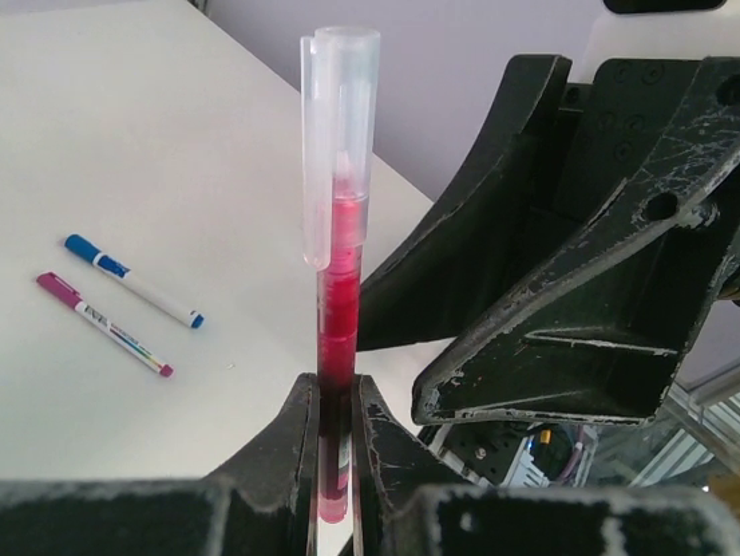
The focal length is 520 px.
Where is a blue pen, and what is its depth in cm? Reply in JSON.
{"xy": [76, 244], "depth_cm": 47.5}
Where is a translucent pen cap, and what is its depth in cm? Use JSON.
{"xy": [341, 54], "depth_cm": 8.5}
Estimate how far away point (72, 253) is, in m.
0.479
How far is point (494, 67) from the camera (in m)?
0.697
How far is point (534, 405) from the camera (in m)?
0.150
